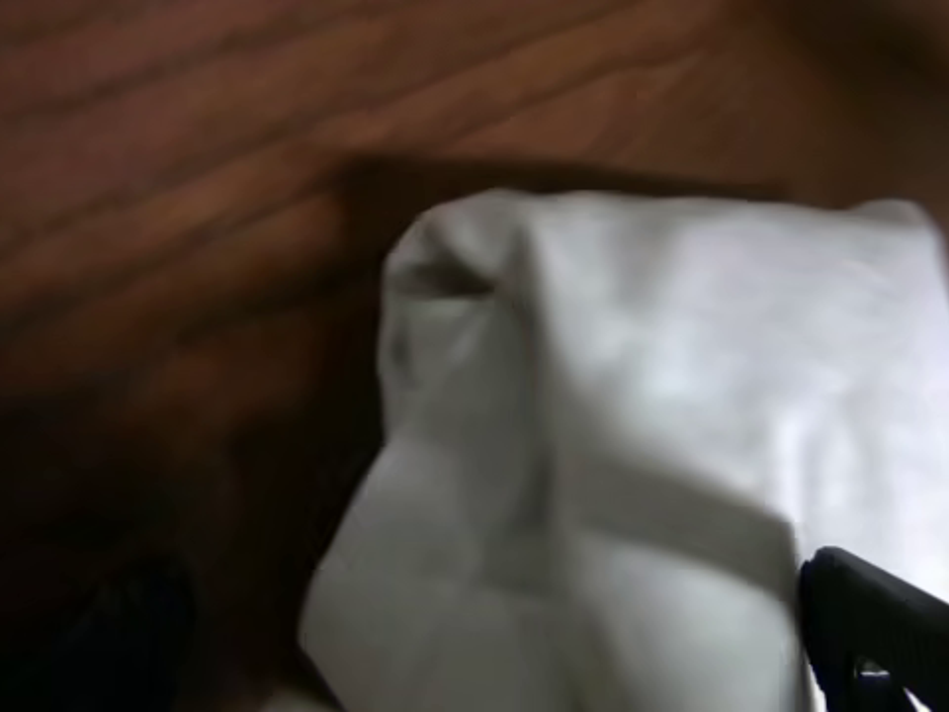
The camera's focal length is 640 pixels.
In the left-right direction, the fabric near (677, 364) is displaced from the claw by 1.1 inches right.
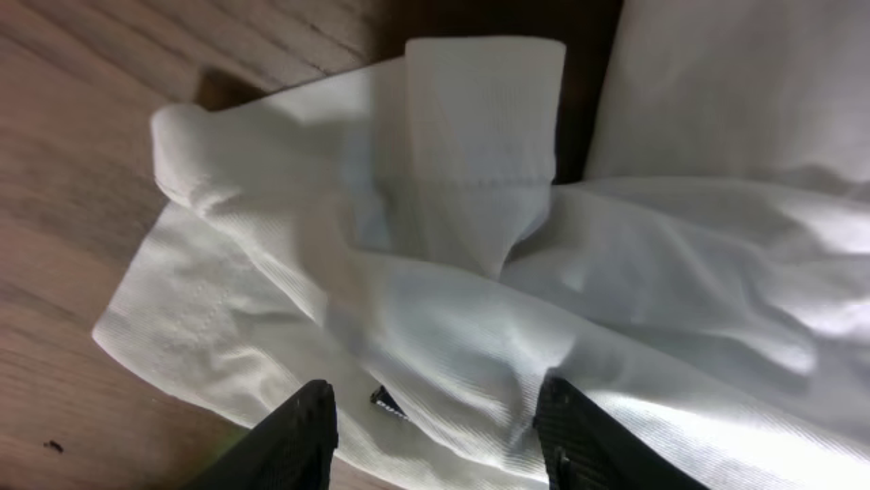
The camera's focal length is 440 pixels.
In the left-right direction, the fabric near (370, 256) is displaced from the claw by 0.5 inches left.
